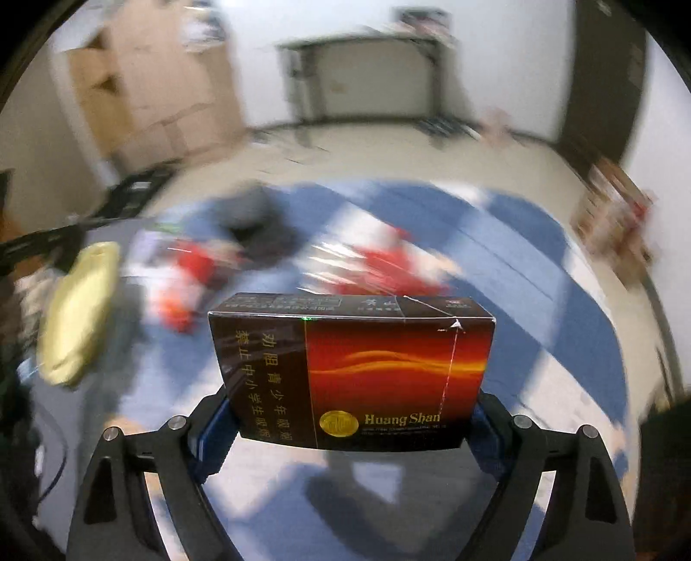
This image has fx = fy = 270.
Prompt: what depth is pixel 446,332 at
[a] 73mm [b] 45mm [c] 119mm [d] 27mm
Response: [a] 73mm

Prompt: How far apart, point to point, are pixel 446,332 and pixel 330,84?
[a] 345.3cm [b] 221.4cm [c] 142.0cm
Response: [b] 221.4cm

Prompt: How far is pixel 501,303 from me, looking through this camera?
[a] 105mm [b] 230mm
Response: [b] 230mm

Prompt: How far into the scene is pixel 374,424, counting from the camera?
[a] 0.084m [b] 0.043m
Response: [a] 0.084m

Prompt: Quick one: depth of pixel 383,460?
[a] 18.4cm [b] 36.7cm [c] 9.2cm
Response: [a] 18.4cm

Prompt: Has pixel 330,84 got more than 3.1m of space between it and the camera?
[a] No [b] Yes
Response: [a] No

